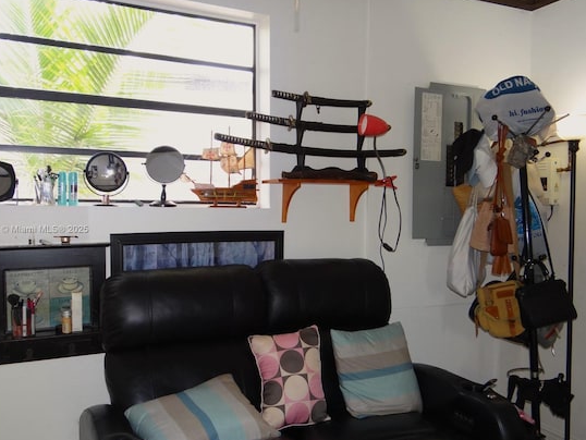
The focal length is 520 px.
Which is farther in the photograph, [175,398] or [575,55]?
[575,55]

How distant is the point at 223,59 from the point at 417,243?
165 cm

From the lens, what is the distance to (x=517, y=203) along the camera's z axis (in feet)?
10.4

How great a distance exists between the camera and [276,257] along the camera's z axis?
2962 mm

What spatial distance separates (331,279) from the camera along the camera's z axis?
2.64 m

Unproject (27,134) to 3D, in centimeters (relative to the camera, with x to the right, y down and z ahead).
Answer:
(-133, -43, 262)

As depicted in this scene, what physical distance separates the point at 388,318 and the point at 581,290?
138 cm

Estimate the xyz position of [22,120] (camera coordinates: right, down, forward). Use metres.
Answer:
(-1.36, -0.50, 2.62)

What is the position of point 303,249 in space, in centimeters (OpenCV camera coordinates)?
(6, 18, 304)

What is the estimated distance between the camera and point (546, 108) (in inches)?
117

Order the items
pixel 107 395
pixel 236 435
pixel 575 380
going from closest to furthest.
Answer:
pixel 236 435 < pixel 107 395 < pixel 575 380

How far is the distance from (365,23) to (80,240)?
6.80 ft

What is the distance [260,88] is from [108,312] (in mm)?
1567

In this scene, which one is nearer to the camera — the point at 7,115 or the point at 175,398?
the point at 175,398

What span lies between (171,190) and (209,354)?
1.04 metres

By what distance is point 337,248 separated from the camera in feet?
10.3

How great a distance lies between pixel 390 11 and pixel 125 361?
2.52m

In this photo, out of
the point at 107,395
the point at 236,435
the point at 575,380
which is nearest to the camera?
the point at 236,435

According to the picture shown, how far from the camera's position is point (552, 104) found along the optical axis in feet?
11.5

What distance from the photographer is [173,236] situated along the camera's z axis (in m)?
2.69

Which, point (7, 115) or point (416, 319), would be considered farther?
point (416, 319)

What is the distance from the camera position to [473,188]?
10.6ft

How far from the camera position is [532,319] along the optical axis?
2819mm
